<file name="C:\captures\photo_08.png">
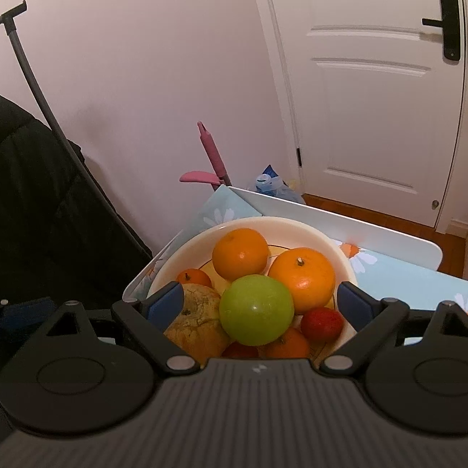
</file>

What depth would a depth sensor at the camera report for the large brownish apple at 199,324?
Approx. 19.0 cm.
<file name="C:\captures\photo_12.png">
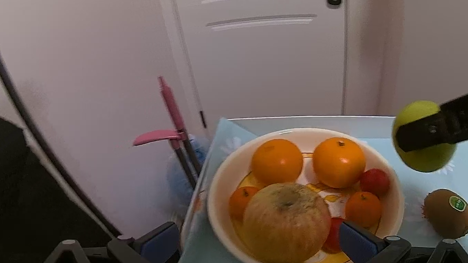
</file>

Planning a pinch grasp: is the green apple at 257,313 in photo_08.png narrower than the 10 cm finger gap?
Yes.
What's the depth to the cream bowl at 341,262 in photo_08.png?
Approx. 24.0 cm.
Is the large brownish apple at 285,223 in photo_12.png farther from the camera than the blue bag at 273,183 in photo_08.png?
No.
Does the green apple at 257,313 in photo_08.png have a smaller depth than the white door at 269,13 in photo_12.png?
Yes.
